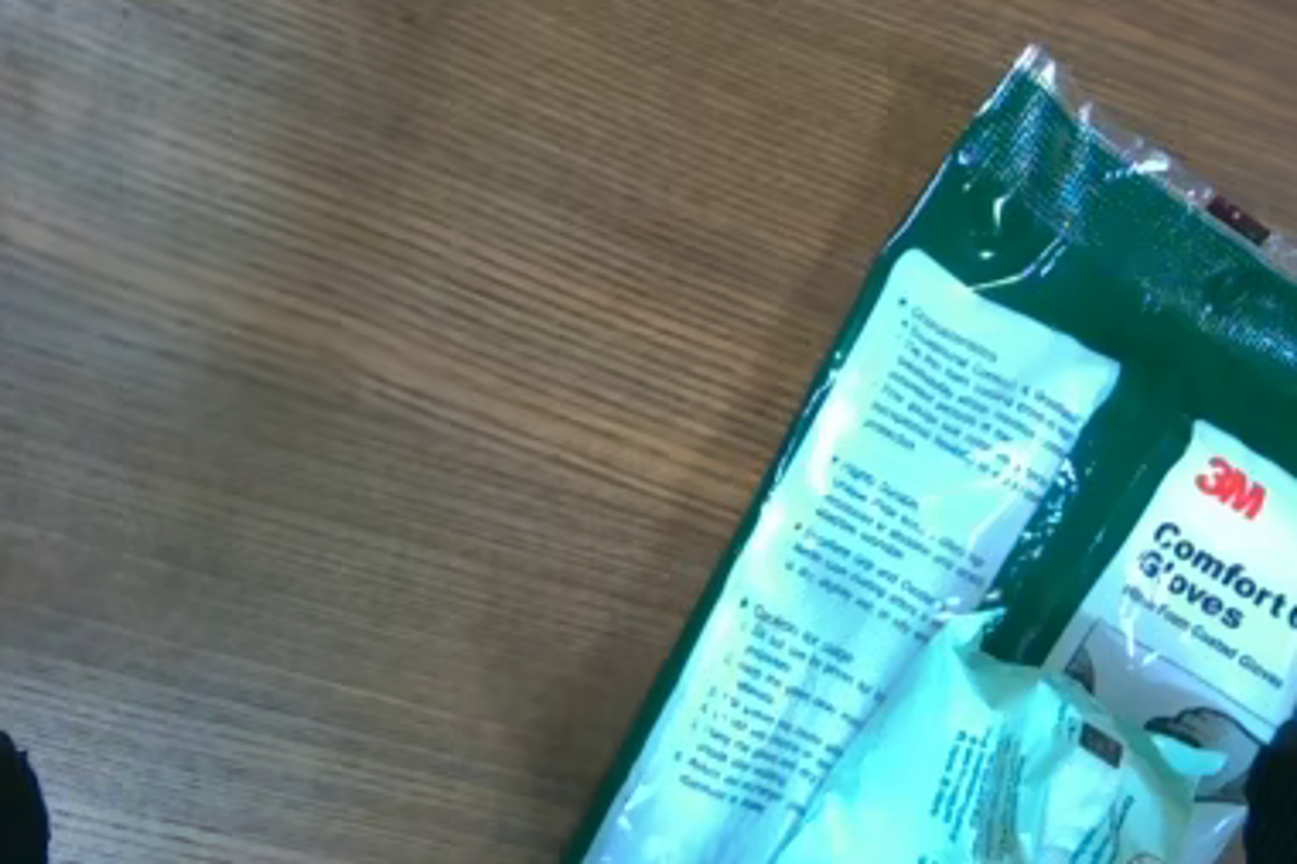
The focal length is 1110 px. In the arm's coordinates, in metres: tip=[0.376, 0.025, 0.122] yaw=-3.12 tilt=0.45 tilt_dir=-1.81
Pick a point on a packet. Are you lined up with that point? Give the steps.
Packet: at (1080, 606)
Spot straight below the gripper: (586, 549)
Error right in the image ≈ 0.103 m
Error up in the image ≈ -0.011 m
Image right, in the arm's axes = (cos(yaw), sin(yaw)) = (cos(-3.12), sin(-3.12)) = (-1.000, -0.022)
Image up, in the arm's axes = (-sin(yaw), cos(yaw)) = (0.022, -1.000)
Move = error right * image right + error up * image up = 0.103 * (-1.000, -0.022) + (-0.011) * (0.022, -1.000) = (-0.103, 0.009) m
New position = tip + move = (0.376, 0.025) + (-0.103, 0.009) = (0.273, 0.034) m
Distance to move = sqrt((-0.103)^2 + 0.009^2) = 0.103 m
Lined up (within 0.02 m)? 0.103 >= 0.02, so no
